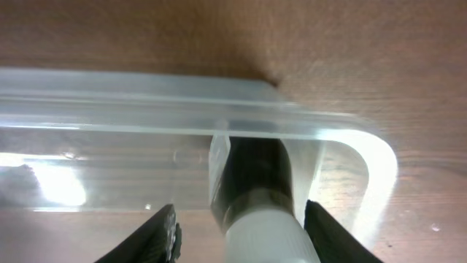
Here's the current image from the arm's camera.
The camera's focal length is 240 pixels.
[INFO] side offset from the fingertips to the container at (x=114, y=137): Left: 85 millimeters.
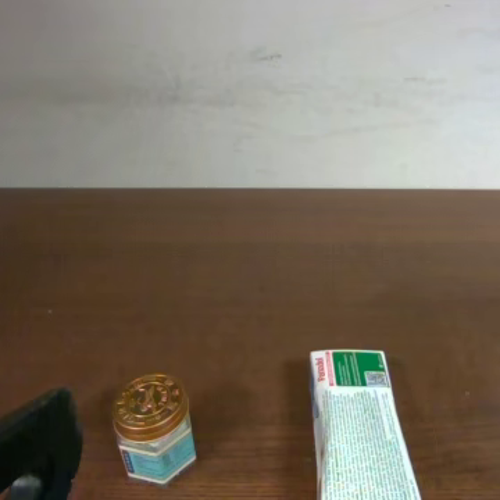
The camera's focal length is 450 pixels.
[INFO] side offset from the fingertips to the jar: Left: 80 millimeters.
